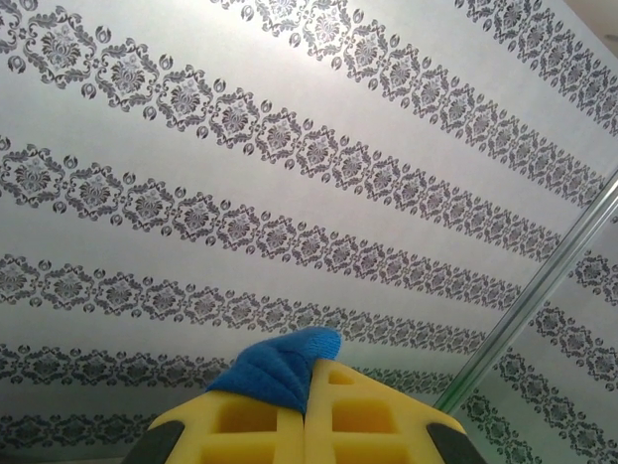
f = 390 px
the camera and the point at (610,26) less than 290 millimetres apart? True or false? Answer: false
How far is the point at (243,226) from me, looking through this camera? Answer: About 533 millimetres from the camera.
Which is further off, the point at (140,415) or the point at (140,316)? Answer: The point at (140,415) lies farther out.
